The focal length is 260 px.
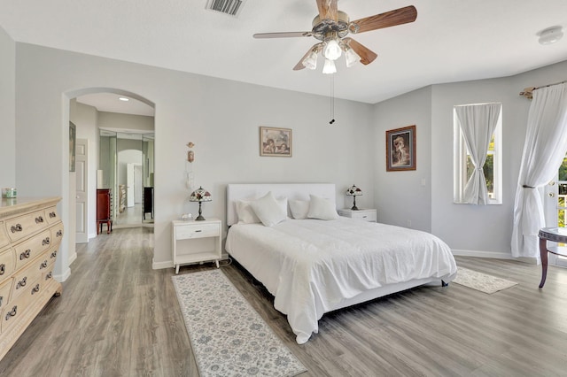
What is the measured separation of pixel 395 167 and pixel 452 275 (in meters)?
2.56

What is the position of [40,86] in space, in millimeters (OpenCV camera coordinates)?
(-2881, -1212, 3074)

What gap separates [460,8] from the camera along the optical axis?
7.88 feet

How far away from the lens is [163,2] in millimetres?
2309

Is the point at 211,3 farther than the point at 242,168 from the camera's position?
No

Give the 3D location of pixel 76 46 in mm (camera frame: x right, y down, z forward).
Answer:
(-2453, -1686, 3076)

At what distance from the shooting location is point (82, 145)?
5.18 m

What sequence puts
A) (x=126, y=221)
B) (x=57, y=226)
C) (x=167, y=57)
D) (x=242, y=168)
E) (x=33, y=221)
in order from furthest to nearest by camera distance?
(x=126, y=221)
(x=242, y=168)
(x=167, y=57)
(x=57, y=226)
(x=33, y=221)

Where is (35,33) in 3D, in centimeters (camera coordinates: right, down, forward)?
(-267, -167, 279)

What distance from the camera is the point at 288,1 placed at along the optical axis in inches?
90.0

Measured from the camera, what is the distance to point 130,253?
14.4ft

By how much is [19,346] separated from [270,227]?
2411mm

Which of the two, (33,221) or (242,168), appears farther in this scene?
(242,168)

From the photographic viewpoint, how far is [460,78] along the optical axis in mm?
4078

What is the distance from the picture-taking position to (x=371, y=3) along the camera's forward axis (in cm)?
232

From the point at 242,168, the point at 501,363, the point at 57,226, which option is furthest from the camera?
the point at 242,168

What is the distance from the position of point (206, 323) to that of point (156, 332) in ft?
1.30

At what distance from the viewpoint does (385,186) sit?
529 cm

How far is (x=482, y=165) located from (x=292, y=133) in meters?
3.11

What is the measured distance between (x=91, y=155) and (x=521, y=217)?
791cm

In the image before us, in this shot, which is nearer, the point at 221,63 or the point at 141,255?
the point at 221,63

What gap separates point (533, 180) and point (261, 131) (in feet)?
13.4

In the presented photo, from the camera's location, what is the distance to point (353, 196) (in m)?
5.34
